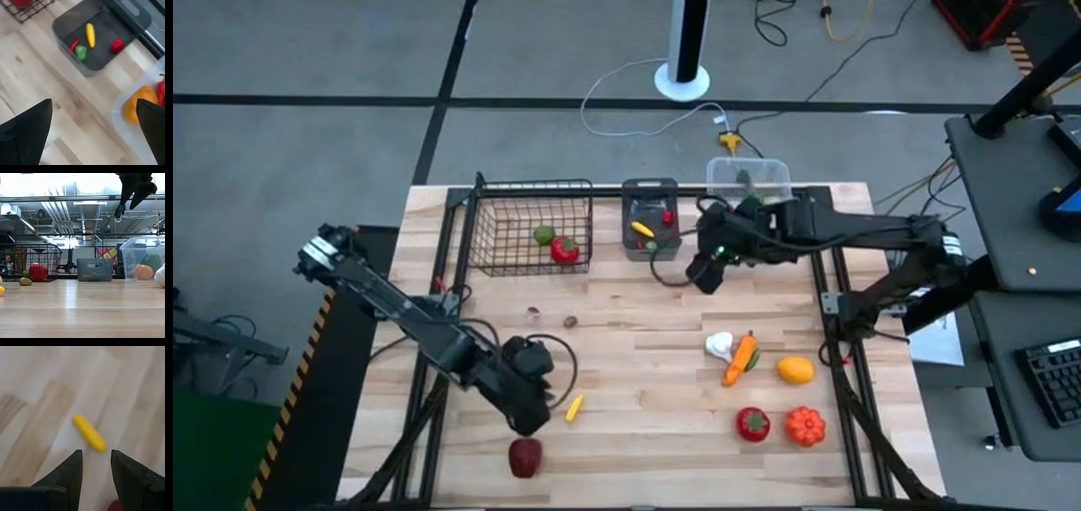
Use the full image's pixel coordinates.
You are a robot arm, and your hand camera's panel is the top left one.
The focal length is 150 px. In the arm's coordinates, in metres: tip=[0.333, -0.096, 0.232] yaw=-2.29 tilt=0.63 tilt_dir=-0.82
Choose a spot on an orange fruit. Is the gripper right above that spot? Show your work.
Orange fruit: pixel (131, 106)
Going straight down, the gripper lands at: (80, 117)
Error right in the image ≈ 0.101 m
Error up in the image ≈ 0.020 m
Image right, in the arm's axes = (cos(yaw), sin(yaw)) = (cos(-2.29), sin(-2.29)) = (-0.659, -0.752)
Image up, in the arm's axes = (-sin(yaw), cos(yaw)) = (0.752, -0.659)
Move = error right * image right + error up * image up = 0.101 * (-0.659, -0.752) + 0.020 * (0.752, -0.659) = (-0.052, -0.089) m
New position = tip + move = (0.333, -0.096) + (-0.052, -0.089) = (0.281, -0.185) m
Distance to move = sqrt((-0.052)^2 + (-0.089)^2) = 0.103 m
Lined up (within 0.02 m)? 0.103 >= 0.02, so no
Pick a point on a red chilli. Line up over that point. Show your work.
Red chilli: pixel (163, 91)
Going straight down, the gripper lands at: (80, 117)
Error right in the image ≈ 0.187 m
Error up in the image ≈ 0.056 m
Image right, in the arm's axes = (cos(yaw), sin(yaw)) = (cos(-2.29), sin(-2.29)) = (-0.659, -0.752)
Image up, in the arm's axes = (-sin(yaw), cos(yaw)) = (0.752, -0.659)
Move = error right * image right + error up * image up = 0.187 * (-0.659, -0.752) + 0.056 * (0.752, -0.659) = (-0.081, -0.178) m
New position = tip + move = (0.333, -0.096) + (-0.081, -0.178) = (0.252, -0.274) m
Distance to move = sqrt((-0.081)^2 + (-0.178)^2) = 0.196 m
Lined up to begin with (within 0.02 m)? 0.196 >= 0.02, so no
